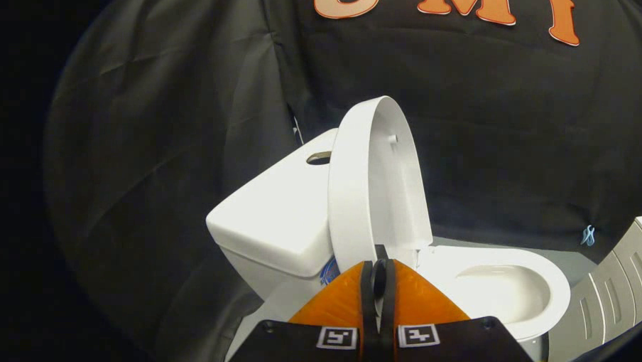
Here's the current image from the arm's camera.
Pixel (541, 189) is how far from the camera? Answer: About 0.710 metres
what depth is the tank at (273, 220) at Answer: About 0.224 metres
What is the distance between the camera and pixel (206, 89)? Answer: About 0.724 metres
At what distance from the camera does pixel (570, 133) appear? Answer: About 0.511 metres
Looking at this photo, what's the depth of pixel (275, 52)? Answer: About 0.901 metres
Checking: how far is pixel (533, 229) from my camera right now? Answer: About 0.825 metres
